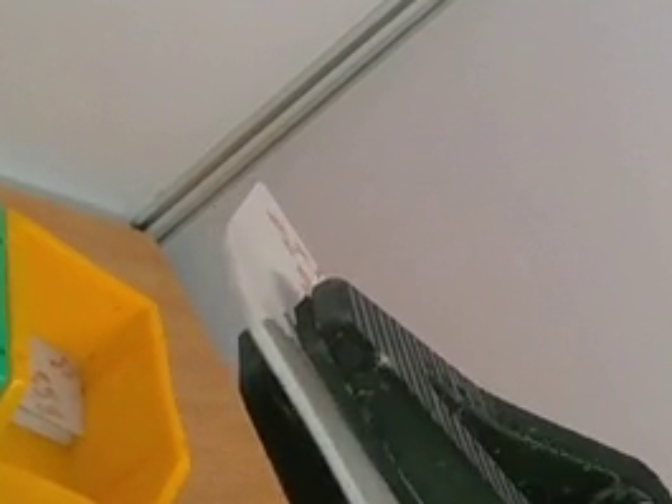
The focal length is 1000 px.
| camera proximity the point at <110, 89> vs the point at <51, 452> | The point at <51, 452>. |
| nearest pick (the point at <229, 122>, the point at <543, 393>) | The point at <543, 393>. |
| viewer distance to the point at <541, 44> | 33.0 in. |
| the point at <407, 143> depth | 34.5 in. |
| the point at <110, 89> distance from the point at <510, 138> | 12.8 in. |
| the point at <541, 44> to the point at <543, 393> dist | 11.7 in. |
